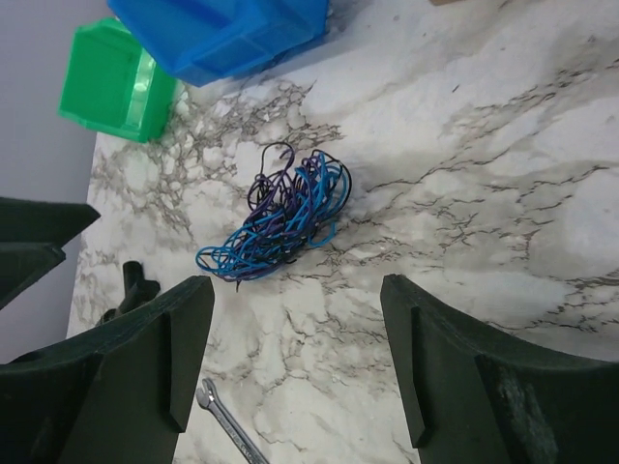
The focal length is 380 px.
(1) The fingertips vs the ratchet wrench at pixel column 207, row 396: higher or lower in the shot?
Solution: higher
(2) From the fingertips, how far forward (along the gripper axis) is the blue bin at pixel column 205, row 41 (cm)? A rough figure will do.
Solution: 23
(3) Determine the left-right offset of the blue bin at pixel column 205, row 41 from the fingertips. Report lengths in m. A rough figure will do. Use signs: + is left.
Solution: +0.08
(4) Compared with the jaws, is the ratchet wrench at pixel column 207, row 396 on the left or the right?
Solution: left
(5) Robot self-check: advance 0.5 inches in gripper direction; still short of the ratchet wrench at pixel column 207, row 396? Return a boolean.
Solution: true
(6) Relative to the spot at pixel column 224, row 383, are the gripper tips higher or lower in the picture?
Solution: higher
